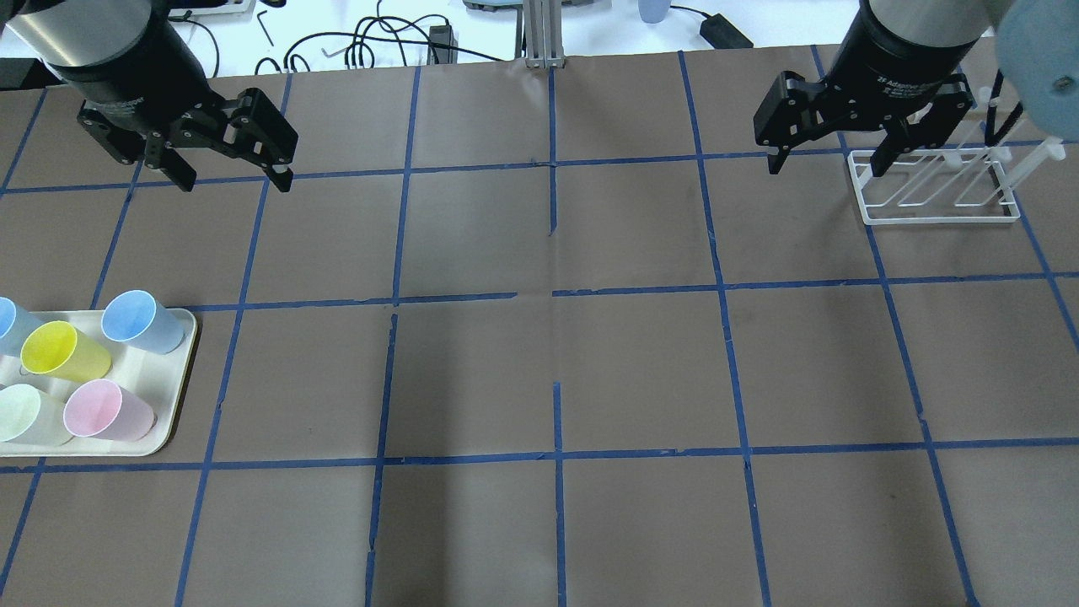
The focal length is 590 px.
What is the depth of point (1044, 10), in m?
0.24
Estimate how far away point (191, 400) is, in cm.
84.6
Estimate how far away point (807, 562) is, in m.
0.72
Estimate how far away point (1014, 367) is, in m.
0.80
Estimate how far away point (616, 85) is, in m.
1.04
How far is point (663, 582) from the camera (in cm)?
71.5
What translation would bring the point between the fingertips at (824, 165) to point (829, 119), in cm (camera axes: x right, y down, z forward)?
-3.2, -1.8, -7.7
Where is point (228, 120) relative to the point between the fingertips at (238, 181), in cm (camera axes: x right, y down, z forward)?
4.1, -2.7, -9.3
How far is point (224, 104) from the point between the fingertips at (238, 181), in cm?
10.9
